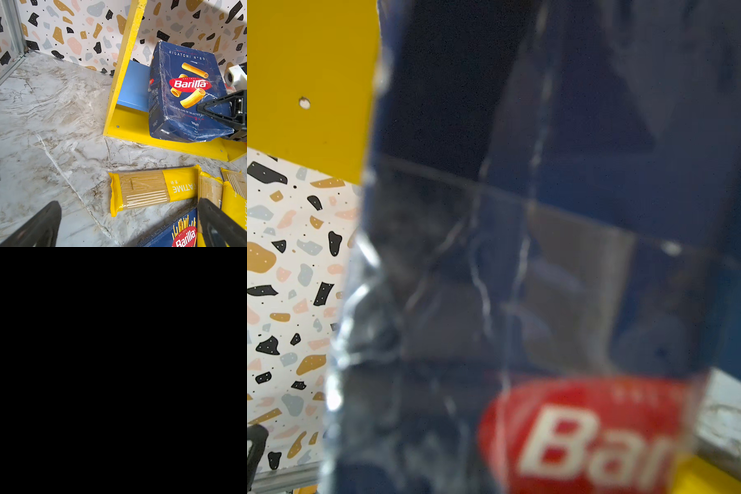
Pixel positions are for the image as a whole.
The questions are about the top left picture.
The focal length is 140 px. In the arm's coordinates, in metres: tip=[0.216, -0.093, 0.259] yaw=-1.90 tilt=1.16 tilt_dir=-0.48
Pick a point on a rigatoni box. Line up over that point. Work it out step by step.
Rigatoni box: at (181, 89)
Where the gripper would land: (88, 237)
Error right in the image ≈ 0.126 m
Error up in the image ≈ 0.217 m
Image right, in the arm's axes = (cos(yaw), sin(yaw)) = (cos(-1.90), sin(-1.90)) = (-0.323, -0.946)
Image up, in the arm's axes = (-sin(yaw), cos(yaw)) = (0.946, -0.323)
Move = error right × image right + error up × image up = 0.126 × (-0.323, -0.946) + 0.217 × (0.946, -0.323) = (0.165, -0.189) m
Goal = tip + move = (0.216, -0.093) + (0.165, -0.189) = (0.381, -0.282) m
Distance to move = √(0.165² + (-0.189)²) = 0.251 m
Lined up to begin with (within 0.02 m)? 0.251 ≥ 0.02, so no
